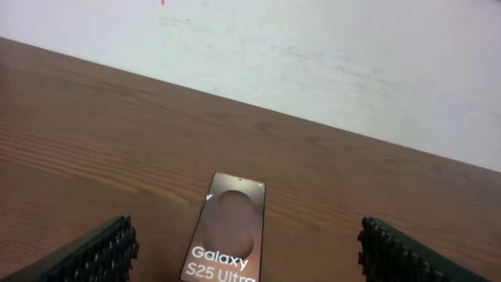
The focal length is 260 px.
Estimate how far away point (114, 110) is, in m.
0.433
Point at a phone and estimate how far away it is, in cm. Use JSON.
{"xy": [223, 255], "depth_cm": 26.0}
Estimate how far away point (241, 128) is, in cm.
50.7
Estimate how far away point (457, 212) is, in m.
0.472
